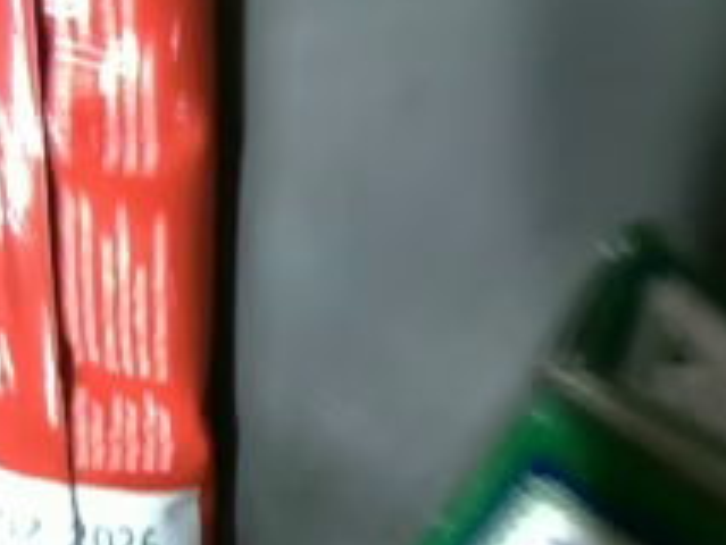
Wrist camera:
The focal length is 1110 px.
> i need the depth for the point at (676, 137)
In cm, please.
The depth is 8.8 centimetres.
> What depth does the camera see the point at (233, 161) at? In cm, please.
10.1 centimetres or so.
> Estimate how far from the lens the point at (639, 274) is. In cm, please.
9.0 centimetres.
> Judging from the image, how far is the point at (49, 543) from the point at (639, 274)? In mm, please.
About 65 millimetres.
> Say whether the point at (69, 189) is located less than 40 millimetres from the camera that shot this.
No
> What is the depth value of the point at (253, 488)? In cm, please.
About 11.5 centimetres from the camera.
